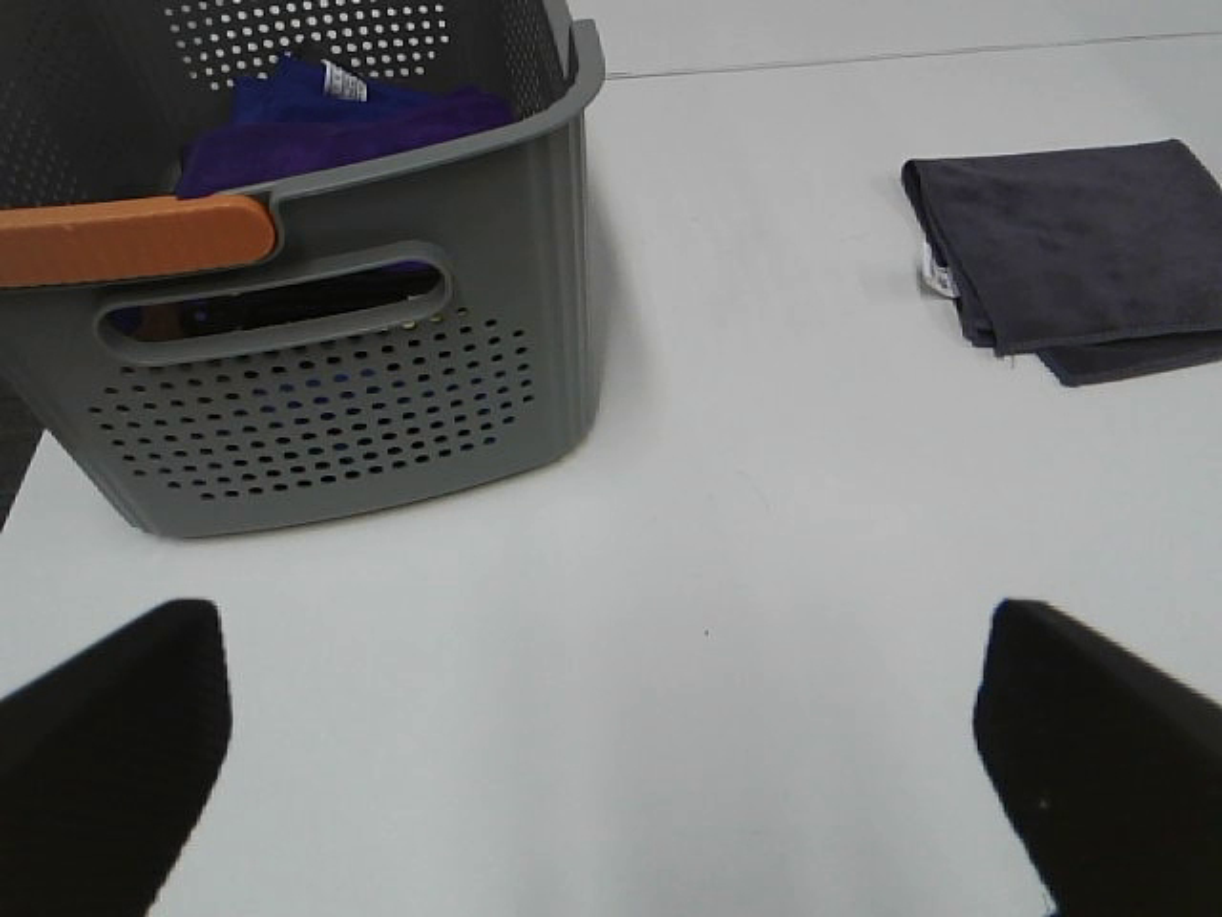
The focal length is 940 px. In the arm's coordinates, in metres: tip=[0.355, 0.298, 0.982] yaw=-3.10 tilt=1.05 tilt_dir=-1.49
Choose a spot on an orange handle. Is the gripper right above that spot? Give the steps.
Orange handle: pixel (134, 241)
Going straight down, the gripper lands: below the picture
Error right in the picture ≈ -0.137 m
Error up in the picture ≈ 0.157 m
Picture right, in the arm's axes = (cos(yaw), sin(yaw)) = (cos(-3.10), sin(-3.10)) = (-0.999, -0.042)
Picture up, in the arm's axes = (-sin(yaw), cos(yaw)) = (0.042, -0.999)
Move = error right × picture right + error up × picture up = -0.137 × (-0.999, -0.042) + 0.157 × (0.042, -0.999) = (0.143, -0.151) m
Goal = tip + move = (0.355, 0.298) + (0.143, -0.151) = (0.498, 0.147) m
Distance to move = √(0.143² + (-0.151)²) = 0.208 m
Lined up (within 0.02 m)? 0.208 ≥ 0.02, so no
